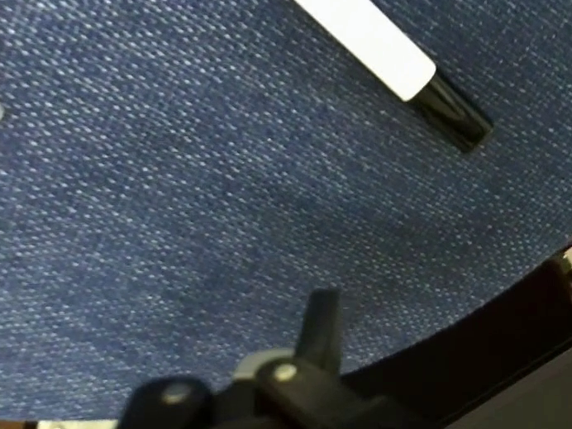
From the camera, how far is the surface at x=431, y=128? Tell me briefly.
Looks like 9.8 in.
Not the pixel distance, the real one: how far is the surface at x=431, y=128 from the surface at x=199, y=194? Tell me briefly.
Best guess: 4.0 in.
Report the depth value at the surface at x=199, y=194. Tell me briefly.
10.5 in from the camera.
